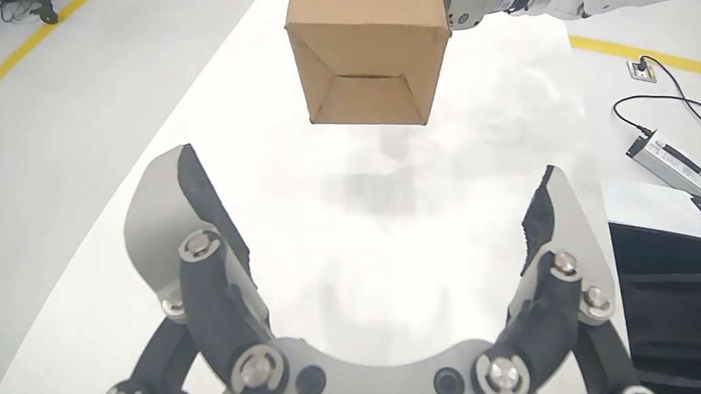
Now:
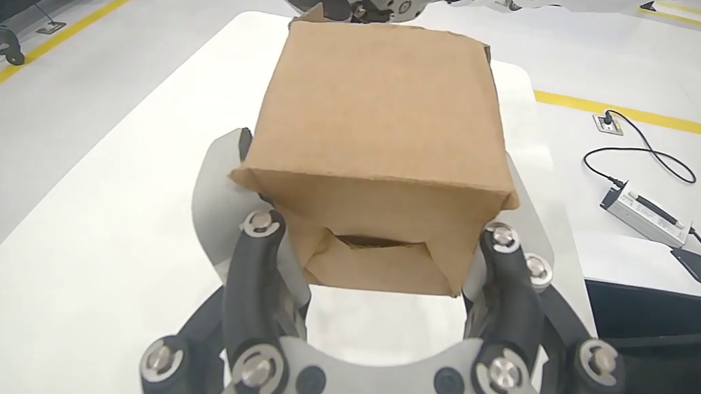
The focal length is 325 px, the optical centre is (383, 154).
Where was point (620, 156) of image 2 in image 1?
[651, 104]
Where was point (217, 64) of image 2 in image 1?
[268, 24]
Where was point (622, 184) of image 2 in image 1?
[651, 133]
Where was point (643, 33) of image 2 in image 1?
out of view
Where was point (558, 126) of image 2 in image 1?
[589, 73]
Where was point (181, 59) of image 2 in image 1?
[208, 11]
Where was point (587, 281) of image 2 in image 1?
[611, 224]
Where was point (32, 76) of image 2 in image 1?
[67, 35]
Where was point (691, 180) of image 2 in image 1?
out of view
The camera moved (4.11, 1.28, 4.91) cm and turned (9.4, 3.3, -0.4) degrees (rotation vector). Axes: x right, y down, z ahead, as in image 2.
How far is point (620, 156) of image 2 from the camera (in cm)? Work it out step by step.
Same point in image 1: (651, 104)
Lens distortion: too large to triangulate
Depth ~ 140.0 cm
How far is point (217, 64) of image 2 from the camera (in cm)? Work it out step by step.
Same point in image 1: (268, 24)
Lens distortion: small
Corrected for the turn = (268, 24) rotated by (-9.4, -3.3, 0.4) degrees = (254, 80)
Disparity in x = 254 - 217 = 37 px
Pixels from centre = 254 - 383 = -129 px
Depth = (focal length * move right - pixels from centre * move ahead) / disparity = (325 * 4.11 - (-129) * 4.91) / 37 = (1335.75 - (-633.39)) / 37 = 1969.14 / 37 = 53.2 cm
